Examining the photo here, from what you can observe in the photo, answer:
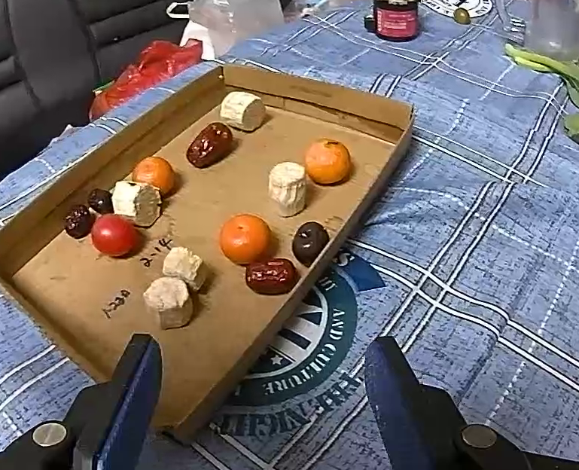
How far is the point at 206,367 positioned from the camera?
0.838ft

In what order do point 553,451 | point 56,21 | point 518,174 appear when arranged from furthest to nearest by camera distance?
1. point 56,21
2. point 518,174
3. point 553,451

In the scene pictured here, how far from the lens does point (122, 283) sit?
298 mm

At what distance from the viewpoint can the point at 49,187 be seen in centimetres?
32.1

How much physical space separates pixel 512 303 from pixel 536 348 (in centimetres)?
3.4

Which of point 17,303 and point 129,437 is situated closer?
point 129,437

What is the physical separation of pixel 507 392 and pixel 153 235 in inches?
10.18

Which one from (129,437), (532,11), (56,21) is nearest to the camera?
(129,437)

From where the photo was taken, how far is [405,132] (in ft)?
1.118

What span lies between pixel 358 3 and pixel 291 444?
1.966ft

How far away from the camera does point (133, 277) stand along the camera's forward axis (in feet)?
0.990

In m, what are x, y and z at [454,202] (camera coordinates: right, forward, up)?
(0.118, 0.317, 0.022)

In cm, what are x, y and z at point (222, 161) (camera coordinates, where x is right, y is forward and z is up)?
(-5.6, 38.1, 6.1)

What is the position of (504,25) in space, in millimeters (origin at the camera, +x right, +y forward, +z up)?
(280, 504, 264)

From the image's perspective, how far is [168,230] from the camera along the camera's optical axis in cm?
32.9

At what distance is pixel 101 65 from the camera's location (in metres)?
1.049

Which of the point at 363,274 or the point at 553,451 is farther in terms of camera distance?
the point at 363,274

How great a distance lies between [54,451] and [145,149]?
14.01 inches

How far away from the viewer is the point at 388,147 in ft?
1.264

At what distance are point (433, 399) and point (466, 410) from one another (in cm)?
17.0

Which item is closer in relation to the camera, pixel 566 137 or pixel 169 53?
pixel 566 137

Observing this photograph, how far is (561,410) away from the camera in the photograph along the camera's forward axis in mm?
220

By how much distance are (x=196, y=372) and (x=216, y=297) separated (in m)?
0.053
